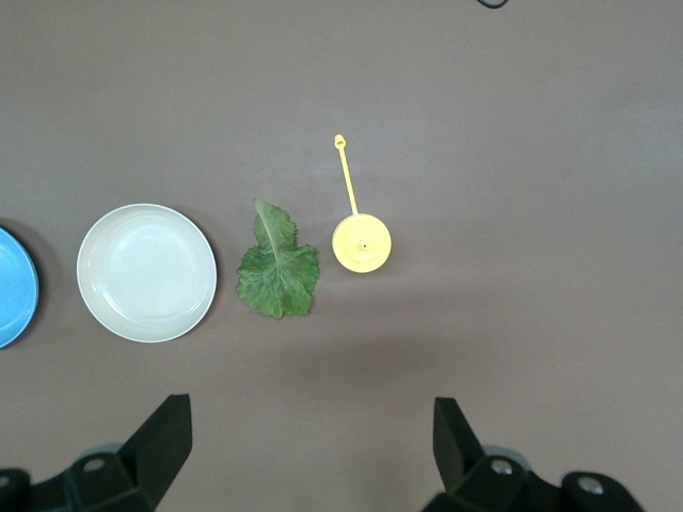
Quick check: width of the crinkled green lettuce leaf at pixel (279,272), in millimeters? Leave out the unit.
110
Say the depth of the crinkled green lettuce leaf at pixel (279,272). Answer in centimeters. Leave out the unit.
58.5
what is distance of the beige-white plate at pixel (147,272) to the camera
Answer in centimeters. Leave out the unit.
59.7
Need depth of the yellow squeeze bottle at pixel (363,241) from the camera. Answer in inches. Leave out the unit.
17.3
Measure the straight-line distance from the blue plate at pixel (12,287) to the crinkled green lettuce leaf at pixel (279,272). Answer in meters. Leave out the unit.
0.391
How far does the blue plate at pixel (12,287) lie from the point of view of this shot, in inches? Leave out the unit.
23.4
